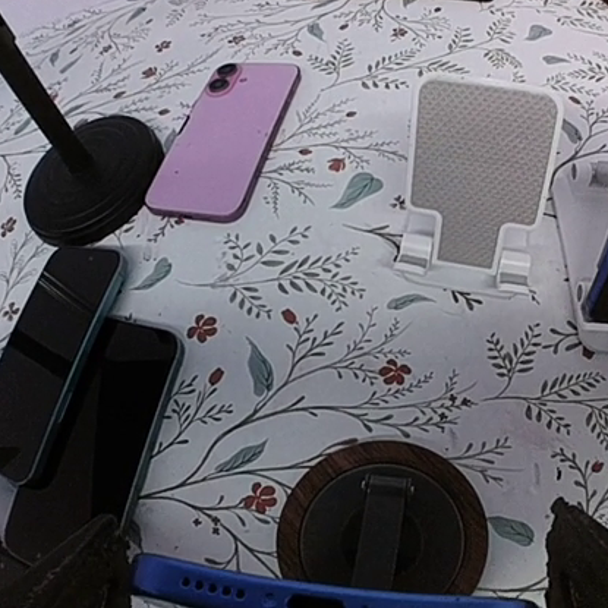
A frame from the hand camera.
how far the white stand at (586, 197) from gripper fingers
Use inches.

9.7 in

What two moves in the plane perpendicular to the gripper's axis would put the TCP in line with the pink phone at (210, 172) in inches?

2.9 in to the left and 0.8 in up

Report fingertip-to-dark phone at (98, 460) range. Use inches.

7.1 in

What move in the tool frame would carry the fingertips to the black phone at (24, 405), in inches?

6.7 in to the left, 2.9 in down and 4.9 in forward

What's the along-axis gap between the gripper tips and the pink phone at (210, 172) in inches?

9.7 in

